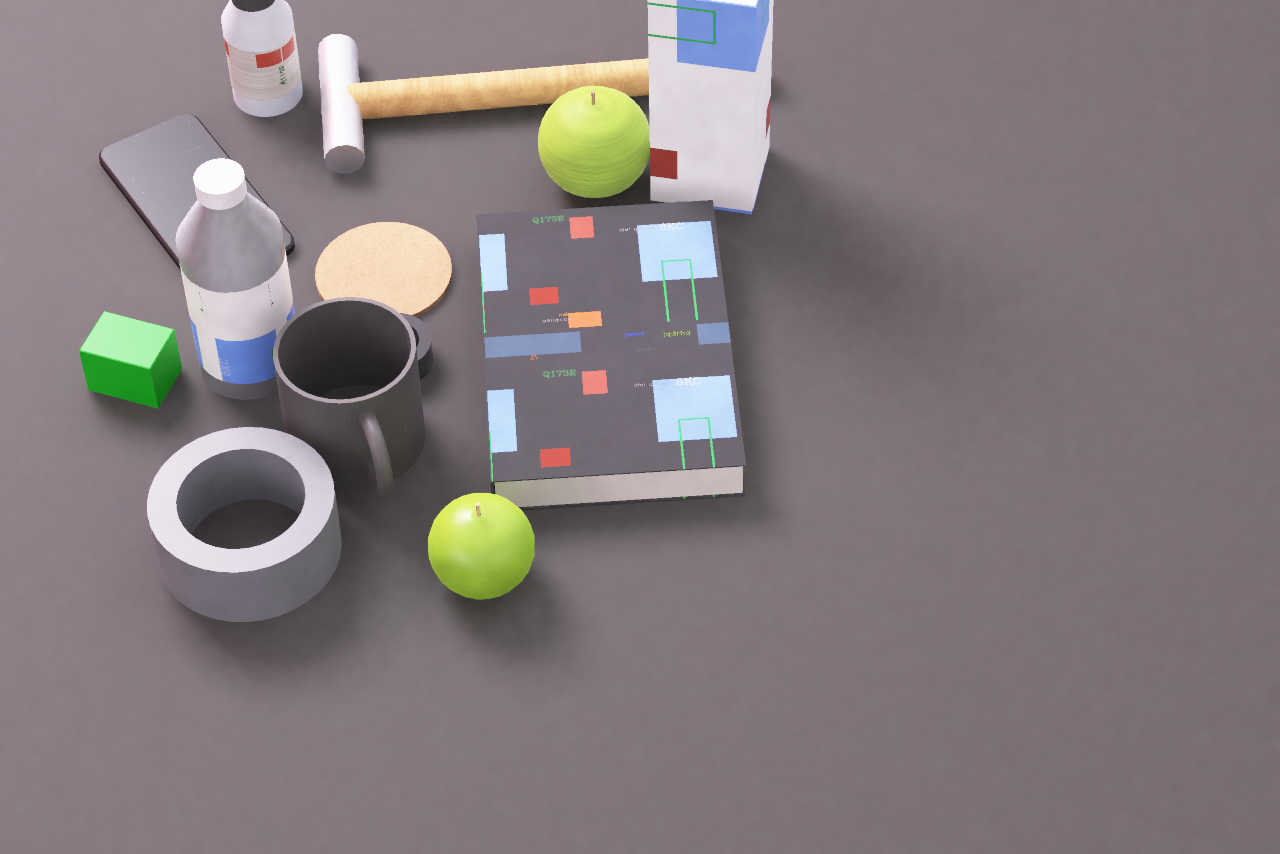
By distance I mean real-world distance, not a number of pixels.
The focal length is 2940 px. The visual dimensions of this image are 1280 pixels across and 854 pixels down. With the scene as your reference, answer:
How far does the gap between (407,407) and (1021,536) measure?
37.7 cm

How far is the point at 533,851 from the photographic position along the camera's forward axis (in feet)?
5.340

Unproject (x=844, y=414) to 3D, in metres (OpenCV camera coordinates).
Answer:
(0.127, -0.008, 1.831)

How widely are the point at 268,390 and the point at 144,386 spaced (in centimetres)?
7.7

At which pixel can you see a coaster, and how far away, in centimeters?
(386,267), 191.2 centimeters

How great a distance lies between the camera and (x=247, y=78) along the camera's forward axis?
1.986 metres

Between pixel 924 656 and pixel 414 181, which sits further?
pixel 414 181

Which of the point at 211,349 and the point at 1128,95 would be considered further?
the point at 1128,95

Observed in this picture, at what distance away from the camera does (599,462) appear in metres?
1.770

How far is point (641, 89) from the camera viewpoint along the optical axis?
6.576 ft

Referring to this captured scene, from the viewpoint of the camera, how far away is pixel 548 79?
6.552ft

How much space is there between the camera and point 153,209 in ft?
6.377

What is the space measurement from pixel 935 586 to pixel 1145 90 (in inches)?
18.05

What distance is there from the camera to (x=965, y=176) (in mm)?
1965

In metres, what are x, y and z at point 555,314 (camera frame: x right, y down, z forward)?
(-0.053, -0.071, 1.849)

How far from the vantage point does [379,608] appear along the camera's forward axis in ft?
5.702

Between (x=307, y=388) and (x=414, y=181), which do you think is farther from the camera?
(x=414, y=181)

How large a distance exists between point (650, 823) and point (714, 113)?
19.22 inches
